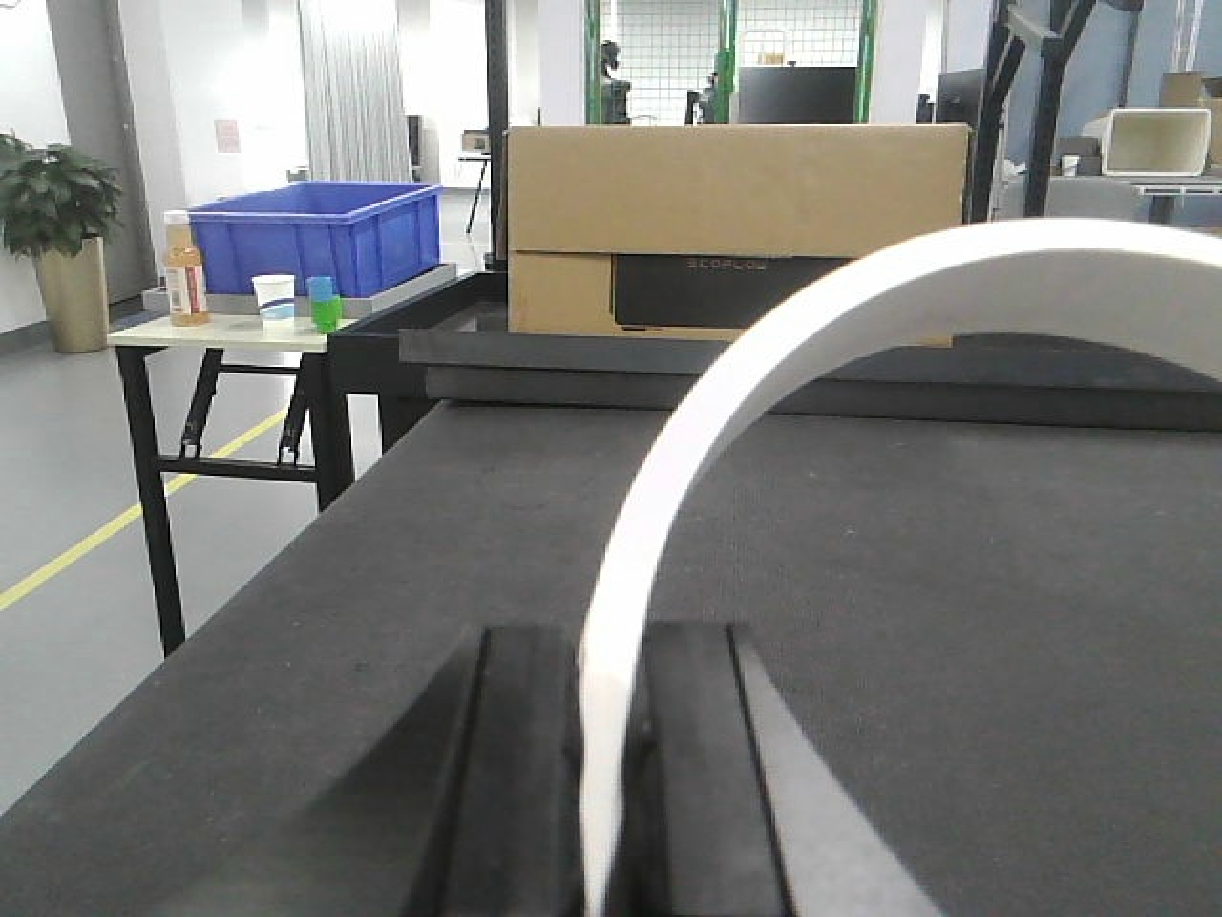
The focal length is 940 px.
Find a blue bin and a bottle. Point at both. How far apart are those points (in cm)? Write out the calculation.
Blue bin: at (323, 234), depth ≈ 154.9 cm
Bottle: at (186, 266), depth ≈ 148.3 cm
Offset in the image plane ≈ 20.6 cm
Depth offset = 154.9 − 148.3 = 6.6 cm
Straight-line distance = √(offset in the image plane² + depth offset²) = √(20.6² + 6.6²) = 21.6 cm
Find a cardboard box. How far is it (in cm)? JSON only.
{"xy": [736, 230], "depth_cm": 94.2}
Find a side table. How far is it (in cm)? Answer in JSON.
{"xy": [209, 337], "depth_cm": 146.7}
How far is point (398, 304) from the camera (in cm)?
158.7
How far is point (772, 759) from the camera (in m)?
0.082
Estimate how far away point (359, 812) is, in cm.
7.6
